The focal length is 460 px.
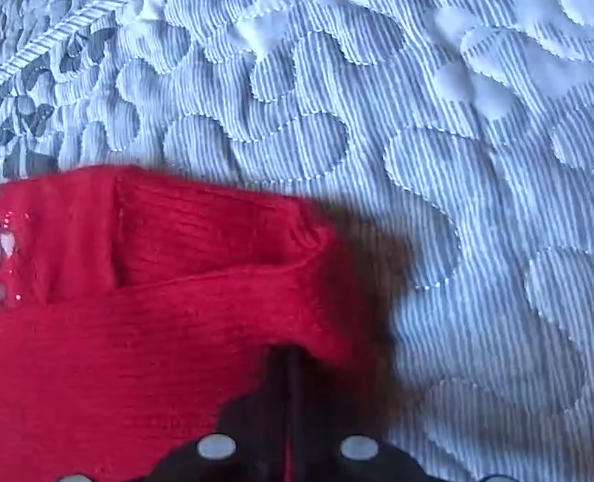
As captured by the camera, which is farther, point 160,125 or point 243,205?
point 160,125

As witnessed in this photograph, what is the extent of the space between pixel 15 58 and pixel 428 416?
28.1 centimetres

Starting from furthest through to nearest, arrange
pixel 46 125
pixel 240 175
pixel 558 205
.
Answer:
1. pixel 46 125
2. pixel 240 175
3. pixel 558 205

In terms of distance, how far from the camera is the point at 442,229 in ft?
0.352

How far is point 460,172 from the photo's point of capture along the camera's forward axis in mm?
108

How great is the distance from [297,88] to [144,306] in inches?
3.22

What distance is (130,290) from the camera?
137mm

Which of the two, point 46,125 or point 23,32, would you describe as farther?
point 23,32

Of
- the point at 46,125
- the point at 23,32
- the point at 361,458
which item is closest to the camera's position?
the point at 361,458

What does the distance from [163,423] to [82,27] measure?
0.631ft

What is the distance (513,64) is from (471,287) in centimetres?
6.1

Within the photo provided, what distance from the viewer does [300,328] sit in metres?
0.106

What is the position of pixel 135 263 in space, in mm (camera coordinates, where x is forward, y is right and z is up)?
(144, -53, -7)

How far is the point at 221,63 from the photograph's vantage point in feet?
0.496

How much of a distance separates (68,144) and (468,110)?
16.3cm

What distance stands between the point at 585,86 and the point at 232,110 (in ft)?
0.353

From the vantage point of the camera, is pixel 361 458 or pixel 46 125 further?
pixel 46 125

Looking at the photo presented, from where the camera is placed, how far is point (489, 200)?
4.06 inches

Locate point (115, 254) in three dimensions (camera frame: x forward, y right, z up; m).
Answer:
(0.147, -0.062, -0.004)

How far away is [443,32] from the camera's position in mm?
116

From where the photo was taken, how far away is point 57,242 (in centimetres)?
16.4

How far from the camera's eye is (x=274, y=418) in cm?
8.4

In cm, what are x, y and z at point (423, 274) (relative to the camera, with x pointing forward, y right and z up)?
(10.7, 3.1, -0.8)
